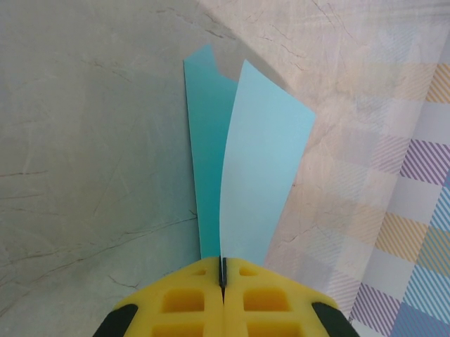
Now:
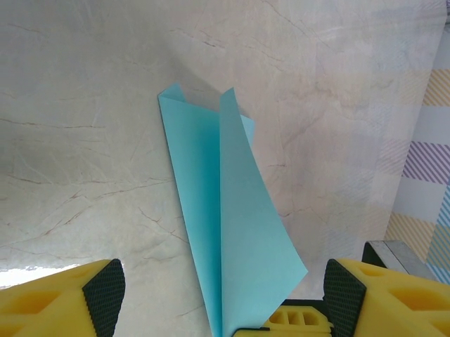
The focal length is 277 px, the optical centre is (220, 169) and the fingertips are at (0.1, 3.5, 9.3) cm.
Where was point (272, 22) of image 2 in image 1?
[296, 5]
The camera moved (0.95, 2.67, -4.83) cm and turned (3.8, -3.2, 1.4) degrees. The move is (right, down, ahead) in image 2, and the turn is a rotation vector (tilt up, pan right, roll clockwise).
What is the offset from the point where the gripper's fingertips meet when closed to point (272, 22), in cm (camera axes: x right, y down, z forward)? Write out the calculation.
Match in image 1: (296, 5)
Lens distortion: small
With the camera's turn undone = (296, 5) rotated by (-3.8, 3.2, -1.4) degrees = (306, 25)
Shift in x = 306 − 272 = 34 px
Pixels from centre = 306 − 220 = 86 px
Depth = (focal length × move right − pixels from centre × move ahead) ÷ shift = (277 × 0.95 − 86 × (-4.83)) ÷ 34 = (263.15 − (-415.38)) ÷ 34 = 678.53 ÷ 34 = 20.0 cm
Right of the camera = (x − centre x) × depth ÷ focal length = (272 − 220) × 20.0 ÷ 277 = 3.8 cm
Down from the camera = (y − centre y) × depth ÷ focal length = (22 − 169) × 20.0 ÷ 277 = -10.6 cm
From the fingertips = (right, down, depth) − fingertips = (3.8, -10.6, 20.0) − (0.1, 3.5, 9.3) = (3.7, -14.1, 10.7) cm
Between the fingers? no
